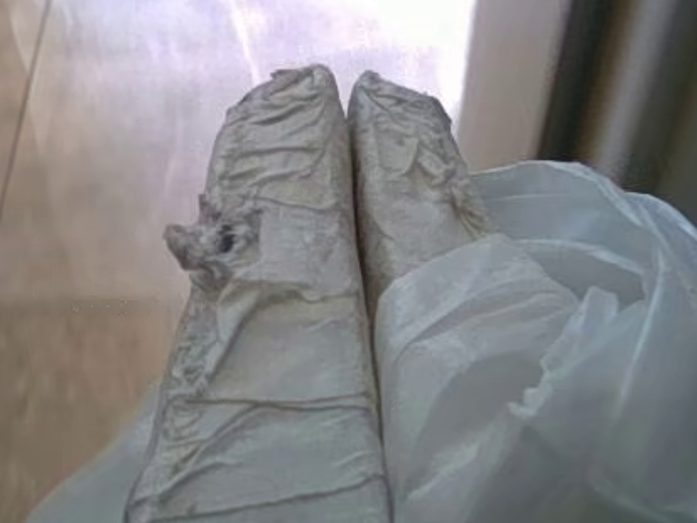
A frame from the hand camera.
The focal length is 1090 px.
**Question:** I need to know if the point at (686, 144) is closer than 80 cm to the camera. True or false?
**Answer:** True

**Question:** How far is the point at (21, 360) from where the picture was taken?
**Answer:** 87.8 cm

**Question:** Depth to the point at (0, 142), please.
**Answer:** 102.7 cm

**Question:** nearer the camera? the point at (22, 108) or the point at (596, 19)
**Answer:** The point at (596, 19)

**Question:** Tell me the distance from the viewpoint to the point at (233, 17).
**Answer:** 115.1 cm

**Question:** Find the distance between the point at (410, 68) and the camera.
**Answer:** 114.1 cm

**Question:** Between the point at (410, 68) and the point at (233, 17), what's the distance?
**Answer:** 19.7 cm

